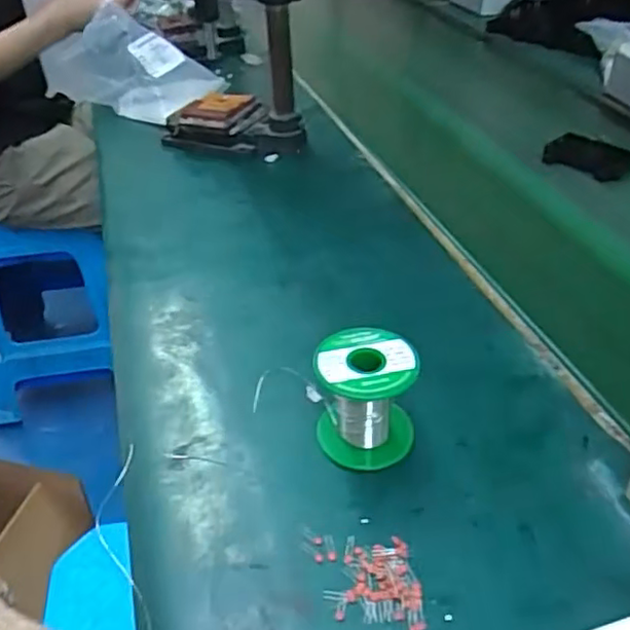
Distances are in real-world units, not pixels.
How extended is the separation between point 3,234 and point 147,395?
0.93 m

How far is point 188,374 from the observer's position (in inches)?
21.36

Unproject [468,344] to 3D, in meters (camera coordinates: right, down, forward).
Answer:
(0.130, 0.025, 0.561)

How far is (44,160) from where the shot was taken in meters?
1.16

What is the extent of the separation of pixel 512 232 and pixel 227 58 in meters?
0.67

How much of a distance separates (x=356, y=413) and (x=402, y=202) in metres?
0.38

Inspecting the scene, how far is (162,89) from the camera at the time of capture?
3.418 ft

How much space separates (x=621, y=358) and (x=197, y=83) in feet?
2.46

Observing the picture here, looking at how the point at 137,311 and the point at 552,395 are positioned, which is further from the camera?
the point at 137,311

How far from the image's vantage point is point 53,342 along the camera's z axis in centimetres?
140.1

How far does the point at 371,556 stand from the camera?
0.40 metres

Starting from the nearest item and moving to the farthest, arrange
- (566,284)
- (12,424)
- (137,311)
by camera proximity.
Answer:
(137,311)
(566,284)
(12,424)

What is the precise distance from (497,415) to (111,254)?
1.429 feet

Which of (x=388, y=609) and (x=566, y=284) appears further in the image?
(x=566, y=284)

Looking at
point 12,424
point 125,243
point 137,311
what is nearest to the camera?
point 137,311

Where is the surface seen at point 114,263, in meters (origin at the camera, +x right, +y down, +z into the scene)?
(-0.213, -0.055, 0.696)

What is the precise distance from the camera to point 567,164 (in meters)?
0.85

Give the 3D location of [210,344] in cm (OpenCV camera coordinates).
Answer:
(-9.1, 2.6, 57.1)

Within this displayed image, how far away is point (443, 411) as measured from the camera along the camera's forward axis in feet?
1.63

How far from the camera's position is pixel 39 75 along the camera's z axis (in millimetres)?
1140

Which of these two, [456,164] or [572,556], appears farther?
[456,164]

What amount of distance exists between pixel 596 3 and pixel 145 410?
127.5cm

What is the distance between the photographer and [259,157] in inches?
33.39
